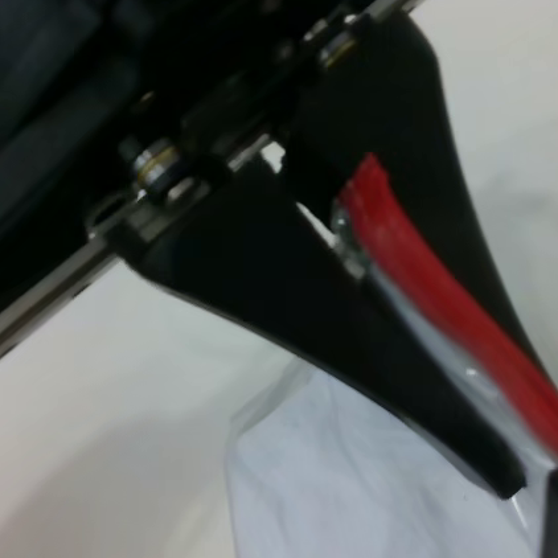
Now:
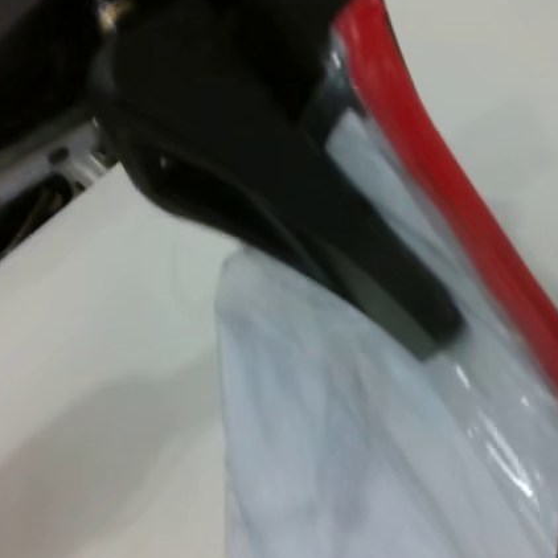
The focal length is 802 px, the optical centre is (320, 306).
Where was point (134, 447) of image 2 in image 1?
[181, 503]
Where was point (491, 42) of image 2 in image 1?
[546, 10]
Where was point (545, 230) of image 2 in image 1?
out of view
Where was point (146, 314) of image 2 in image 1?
[178, 347]
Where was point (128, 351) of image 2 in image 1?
[163, 390]
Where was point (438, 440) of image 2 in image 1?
out of view
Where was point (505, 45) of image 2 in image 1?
out of view
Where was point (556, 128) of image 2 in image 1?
out of view
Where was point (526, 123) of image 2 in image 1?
out of view
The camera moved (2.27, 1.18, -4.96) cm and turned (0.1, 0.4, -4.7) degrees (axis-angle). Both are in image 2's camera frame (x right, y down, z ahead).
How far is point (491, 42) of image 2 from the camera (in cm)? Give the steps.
In image 1: (546, 10)
Lens distortion: small
With the camera's turn undone = (546, 10) rotated by (-0.1, -0.4, 4.7) degrees = (563, 31)
Shift in x = 563 - 491 = 72 px
Pixels from centre = 563 - 320 = 243 px
Depth = (focal length × move right - pixels from centre × move ahead) / shift = (802 × 2.27 - 243 × (-4.96)) / 72 = (1820.54 - (-1205.28)) / 72 = 3025.82 / 72 = 42.0 cm
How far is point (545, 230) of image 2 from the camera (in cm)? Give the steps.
In image 1: out of view, so can't triangulate
Depth ≈ 32.7 cm
